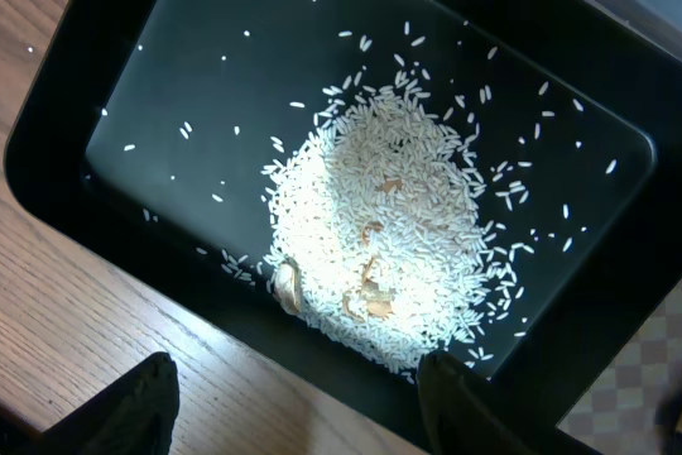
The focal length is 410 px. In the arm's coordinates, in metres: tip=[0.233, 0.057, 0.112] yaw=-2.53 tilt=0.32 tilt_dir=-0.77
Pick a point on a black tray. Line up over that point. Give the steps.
Black tray: pixel (601, 285)
Where the gripper would land: (306, 260)
Error right in the image ≈ 0.140 m
Error up in the image ≈ -0.006 m
Image right, in the arm's axes = (cos(yaw), sin(yaw)) = (cos(-2.53), sin(-2.53)) = (-0.819, -0.574)
Image up, in the arm's axes = (-sin(yaw), cos(yaw)) = (0.574, -0.819)
Move = error right * image right + error up * image up = 0.140 * (-0.819, -0.574) + (-0.006) * (0.574, -0.819) = (-0.118, -0.075) m
Goal = tip + move = (0.233, 0.057) + (-0.118, -0.075) = (0.115, -0.018) m
Length of the move = sqrt((-0.118)^2 + (-0.075)^2) = 0.140 m
Lined up already (within 0.02 m)? 0.140 >= 0.02, so no
